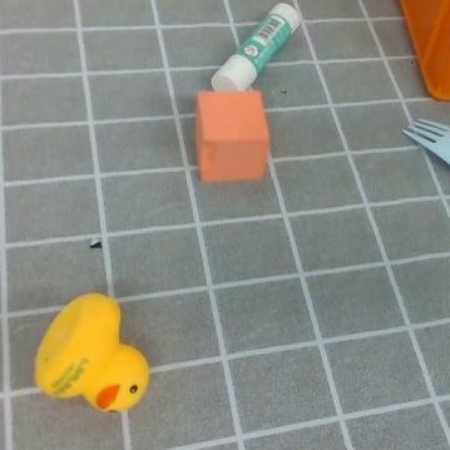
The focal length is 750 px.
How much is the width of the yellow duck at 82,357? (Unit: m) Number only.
0.047
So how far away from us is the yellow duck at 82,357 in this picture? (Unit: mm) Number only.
321
